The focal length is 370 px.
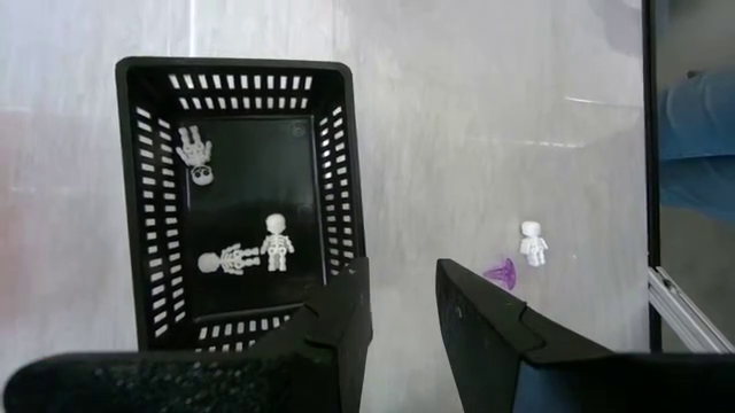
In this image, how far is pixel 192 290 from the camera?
217 mm

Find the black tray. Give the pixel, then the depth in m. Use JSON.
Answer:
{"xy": [333, 172], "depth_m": 0.222}

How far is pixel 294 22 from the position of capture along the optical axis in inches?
9.63

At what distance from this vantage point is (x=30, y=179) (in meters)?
0.204

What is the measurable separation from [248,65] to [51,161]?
0.129m

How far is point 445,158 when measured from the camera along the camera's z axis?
0.275 meters

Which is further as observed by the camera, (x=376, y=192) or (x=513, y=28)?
(x=513, y=28)

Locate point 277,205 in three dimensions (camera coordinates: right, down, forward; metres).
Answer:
(-0.059, -0.003, 0.235)

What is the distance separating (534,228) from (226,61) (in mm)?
241

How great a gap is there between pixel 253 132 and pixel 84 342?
0.510ft

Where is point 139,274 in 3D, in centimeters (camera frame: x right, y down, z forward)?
(-10.7, 3.0, 17.0)

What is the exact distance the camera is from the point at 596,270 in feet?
1.029

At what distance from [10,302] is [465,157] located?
0.963 ft

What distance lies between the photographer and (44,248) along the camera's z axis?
0.675ft

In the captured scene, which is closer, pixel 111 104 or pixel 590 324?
pixel 111 104

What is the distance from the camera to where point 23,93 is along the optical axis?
0.668ft

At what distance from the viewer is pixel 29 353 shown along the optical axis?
0.204 m

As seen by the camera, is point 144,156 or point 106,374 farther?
point 144,156
